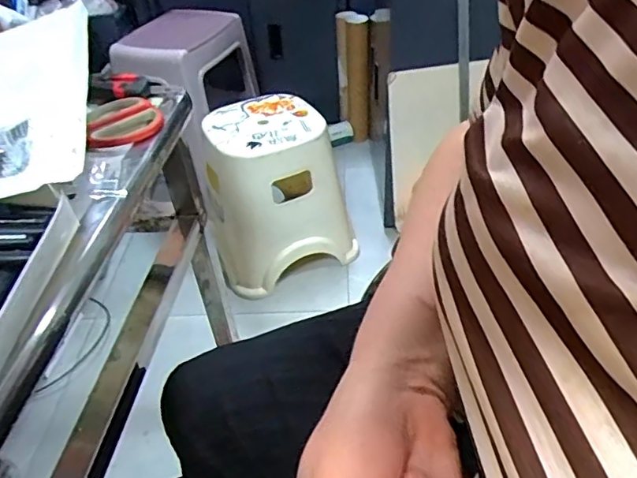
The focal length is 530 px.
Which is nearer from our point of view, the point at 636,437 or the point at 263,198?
the point at 636,437

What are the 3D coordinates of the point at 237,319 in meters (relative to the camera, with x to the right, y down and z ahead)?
(-0.190, 0.190, 1.246)

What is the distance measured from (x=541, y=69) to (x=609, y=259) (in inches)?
3.33

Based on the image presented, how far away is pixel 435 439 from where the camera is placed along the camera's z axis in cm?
24.7

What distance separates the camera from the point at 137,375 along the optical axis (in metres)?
0.536

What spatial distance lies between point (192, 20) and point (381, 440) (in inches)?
63.79

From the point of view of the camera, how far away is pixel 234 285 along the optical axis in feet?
4.324

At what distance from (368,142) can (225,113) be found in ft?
2.121

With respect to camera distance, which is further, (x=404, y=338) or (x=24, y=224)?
(x=24, y=224)

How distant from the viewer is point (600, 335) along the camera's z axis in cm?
14.1

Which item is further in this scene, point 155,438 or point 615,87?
point 155,438

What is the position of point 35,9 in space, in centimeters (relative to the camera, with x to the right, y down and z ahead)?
(-78.8, -63.7, 147.3)

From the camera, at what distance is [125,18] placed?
1664 millimetres

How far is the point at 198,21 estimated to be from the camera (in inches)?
64.01

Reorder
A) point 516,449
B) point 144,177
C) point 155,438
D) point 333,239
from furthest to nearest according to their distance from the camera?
point 333,239 → point 155,438 → point 144,177 → point 516,449

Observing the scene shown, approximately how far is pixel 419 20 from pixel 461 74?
0.150m

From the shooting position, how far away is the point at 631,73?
160 mm

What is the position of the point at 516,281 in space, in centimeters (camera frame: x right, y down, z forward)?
(6.4, 1.4, 17.0)

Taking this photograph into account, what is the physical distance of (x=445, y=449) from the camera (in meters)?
0.248

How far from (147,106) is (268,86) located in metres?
1.435

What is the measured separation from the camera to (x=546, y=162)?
177 millimetres

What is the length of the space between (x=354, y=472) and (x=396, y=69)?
3.448 feet

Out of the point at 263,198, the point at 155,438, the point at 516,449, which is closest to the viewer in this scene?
the point at 516,449
